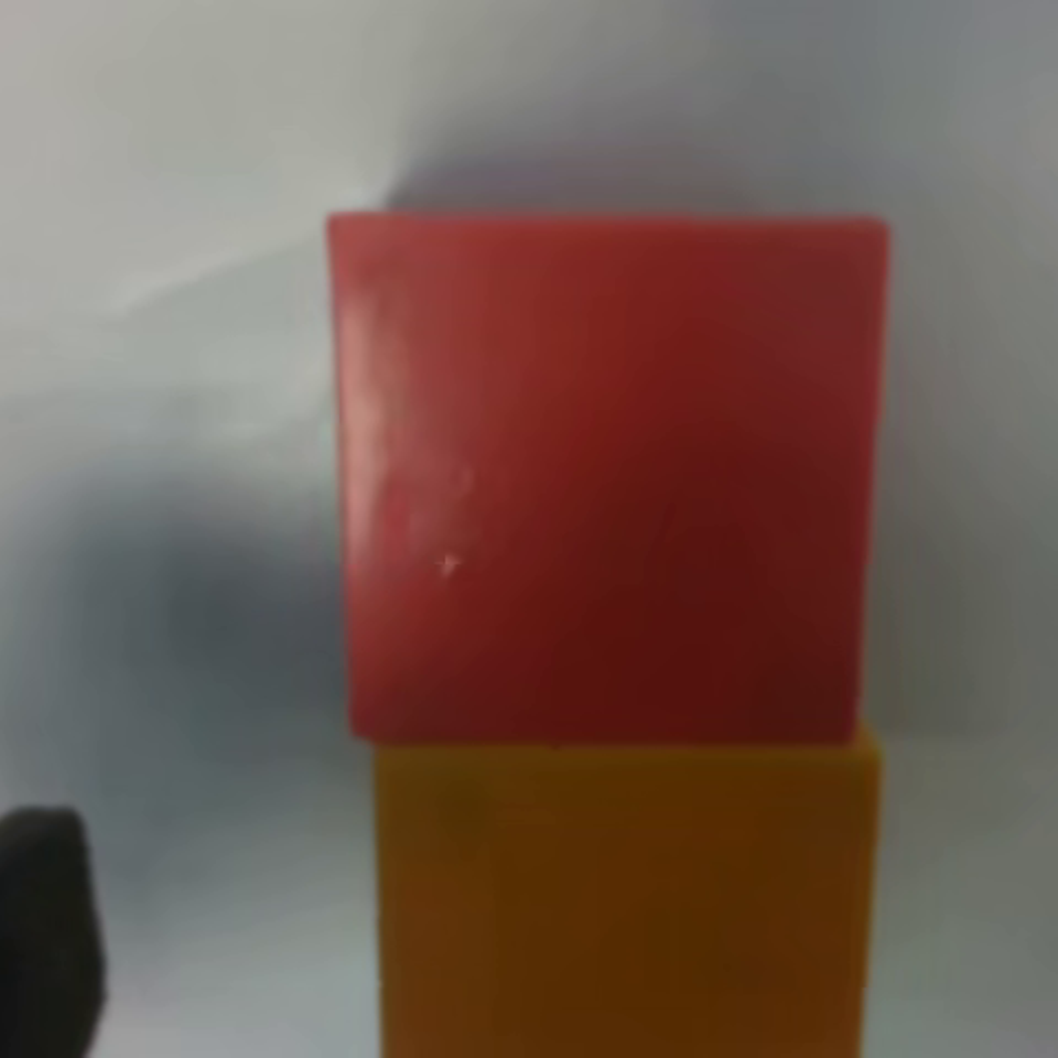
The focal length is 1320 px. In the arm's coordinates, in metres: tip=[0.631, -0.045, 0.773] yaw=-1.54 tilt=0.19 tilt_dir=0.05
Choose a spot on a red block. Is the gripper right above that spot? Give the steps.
Red block: at (607, 472)
Going straight down, the gripper lands at: (598, 878)
Error right in the picture: about -0.001 m
Error up in the picture: about 0.040 m
Picture right, in the arm's axes = (cos(yaw), sin(yaw)) = (cos(-1.54), sin(-1.54)) = (0.031, -1.000)
Picture up, in the arm's axes = (-sin(yaw), cos(yaw)) = (1.000, 0.031)
Move = error right * picture right + error up * picture up = -0.001 * (0.031, -1.000) + 0.040 * (1.000, 0.031) = (0.040, 0.002) m
New position = tip + move = (0.631, -0.045) + (0.040, 0.002) = (0.671, -0.043) m
Length of the move = sqrt(0.040^2 + 0.002^2) = 0.040 m
Lined up (within 0.02 m)? 0.040 >= 0.02, so no
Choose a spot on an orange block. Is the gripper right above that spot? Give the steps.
Orange block: at (622, 893)
Going straight down, the gripper lands at: (598, 878)
Error right in the picture: about 0.001 m
Error up in the picture: about 0.008 m
Picture right, in the arm's axes = (cos(yaw), sin(yaw)) = (cos(-1.54), sin(-1.54)) = (0.031, -1.000)
Picture up, in the arm's axes = (-sin(yaw), cos(yaw)) = (1.000, 0.031)
Move = error right * picture right + error up * picture up = 0.001 * (0.031, -1.000) + 0.008 * (1.000, 0.031) = (0.008, -0.001) m
New position = tip + move = (0.631, -0.045) + (0.008, -0.001) = (0.639, -0.046) m
Length of the move = sqrt(0.008^2 + (-0.001)^2) = 0.008 m
Lined up (within 0.02 m)? 0.008 < 0.02, so yes
